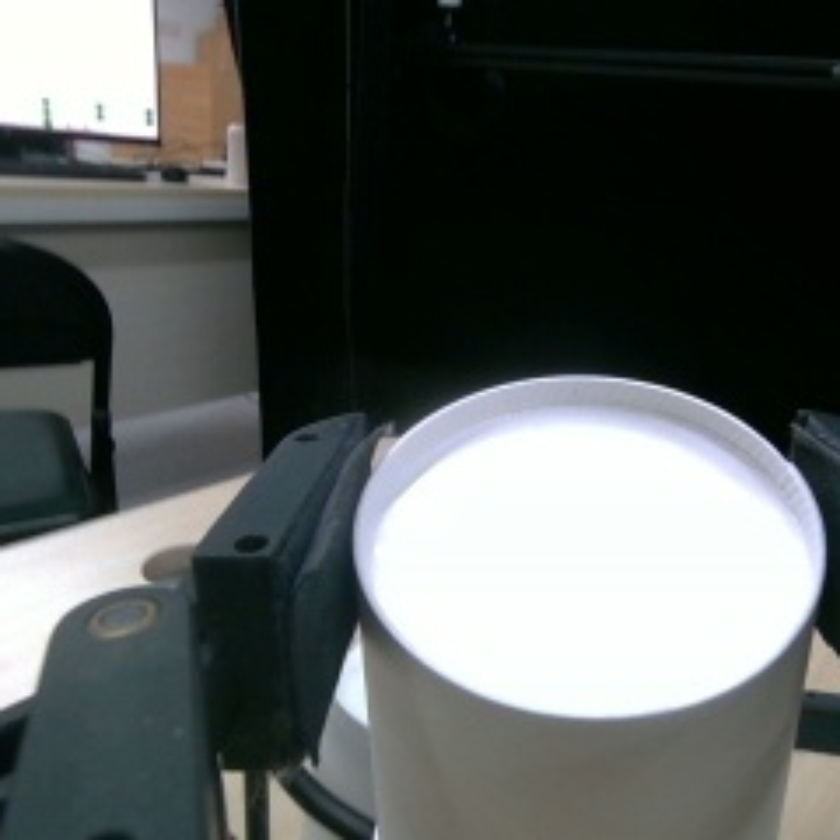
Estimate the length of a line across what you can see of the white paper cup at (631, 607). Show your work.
Physical span ≈ 4.8 cm
Edge pixels: (362, 607), (813, 607)
Span in pixels = 813 - 362 = 451 px
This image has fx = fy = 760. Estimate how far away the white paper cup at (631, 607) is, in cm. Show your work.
Depth = focal length * physical span / span in pixels = 760 * 4.8 / 451 = 8.1 cm
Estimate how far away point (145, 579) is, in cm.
45.3
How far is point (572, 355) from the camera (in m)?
1.283
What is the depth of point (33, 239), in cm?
136.1
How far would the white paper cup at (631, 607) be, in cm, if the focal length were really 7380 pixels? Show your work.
Depth = focal length * physical span / span in pixels = 7380 * 4.8 / 451 = 78.5 cm
